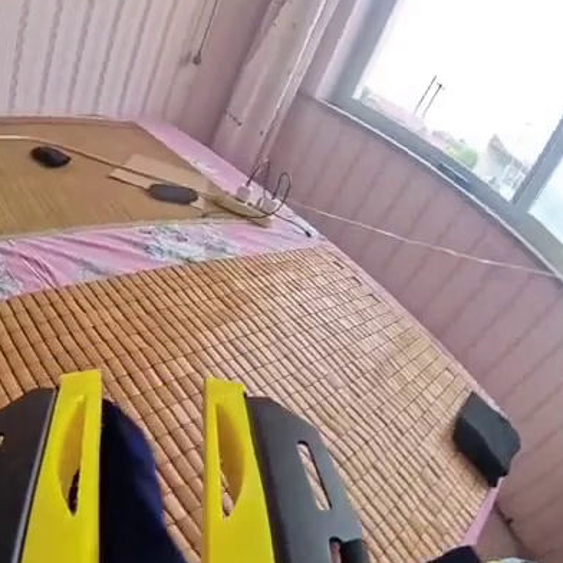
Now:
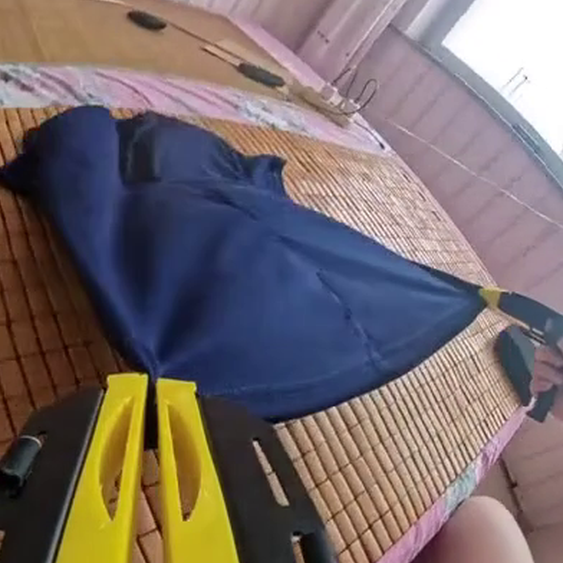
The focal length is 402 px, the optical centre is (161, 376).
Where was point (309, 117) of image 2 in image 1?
[228, 228]
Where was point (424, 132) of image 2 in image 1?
[346, 207]
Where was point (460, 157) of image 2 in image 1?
[391, 215]
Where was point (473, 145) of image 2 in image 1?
[399, 202]
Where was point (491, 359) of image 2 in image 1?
[451, 453]
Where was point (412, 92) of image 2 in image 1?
[329, 164]
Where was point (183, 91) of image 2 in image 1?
[88, 247]
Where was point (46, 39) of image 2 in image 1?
out of view
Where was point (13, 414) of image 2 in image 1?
out of view
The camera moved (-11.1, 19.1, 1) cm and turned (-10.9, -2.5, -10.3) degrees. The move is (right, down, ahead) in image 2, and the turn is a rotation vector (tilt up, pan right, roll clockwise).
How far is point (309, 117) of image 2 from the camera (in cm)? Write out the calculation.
Match in image 1: (228, 228)
Lens distortion: too large to triangulate
Depth ≈ 103.9 cm
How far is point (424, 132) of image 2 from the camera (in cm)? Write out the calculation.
Match in image 1: (346, 207)
Lens distortion: too large to triangulate
Depth ≈ 147.3 cm
